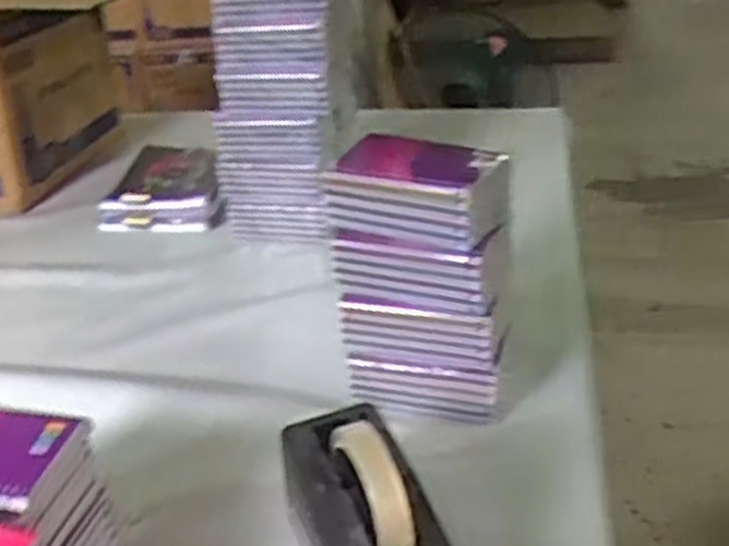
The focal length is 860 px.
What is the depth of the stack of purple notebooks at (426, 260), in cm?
73.5
